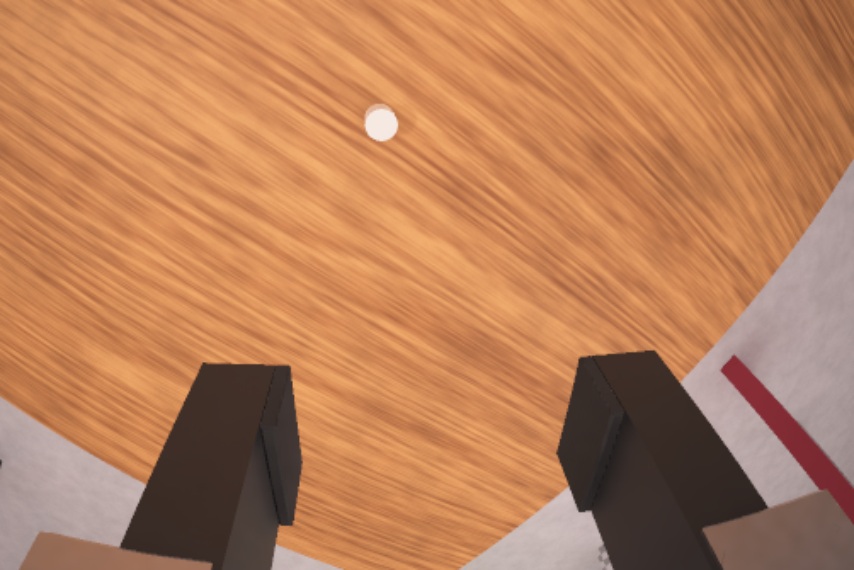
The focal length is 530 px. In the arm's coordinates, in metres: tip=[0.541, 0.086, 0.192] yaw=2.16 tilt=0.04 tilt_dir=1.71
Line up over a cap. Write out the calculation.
Cap: at (380, 123)
Going straight down, the gripper lands at: (376, 132)
Offset right in the image ≈ 0.003 m
Offset up in the image ≈ 0.006 m
Image right, in the arm's axes = (cos(yaw), sin(yaw)) = (cos(2.16), sin(2.16)) = (-0.556, 0.831)
Image up, in the arm's axes = (-sin(yaw), cos(yaw)) = (-0.831, -0.556)
Move = offset right × image right + offset up × image up = 0.003 × (-0.556, 0.831) + 0.006 × (-0.831, -0.556) = (-0.007, -0.001) m
New position = tip + move = (0.541, 0.086) + (-0.007, -0.001) = (0.534, 0.085) m
Length of the move = √((-0.007)² + (-0.001)²) = 0.007 m
Lined up before moving (within 0.02 m)? 0.007 < 0.02, so yes
